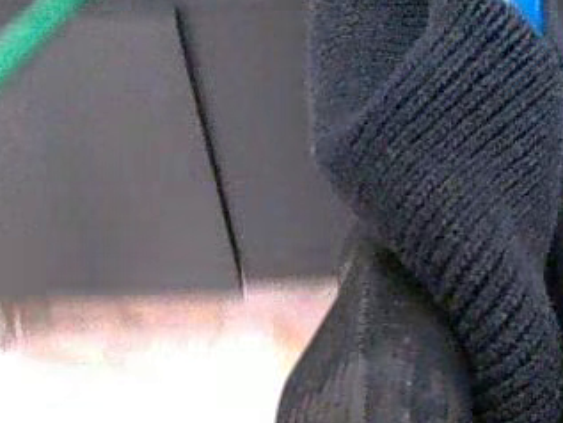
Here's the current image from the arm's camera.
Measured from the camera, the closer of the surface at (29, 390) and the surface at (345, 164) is the surface at (345, 164).
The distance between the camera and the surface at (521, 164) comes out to six centimetres.
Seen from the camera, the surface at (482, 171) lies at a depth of six centimetres.
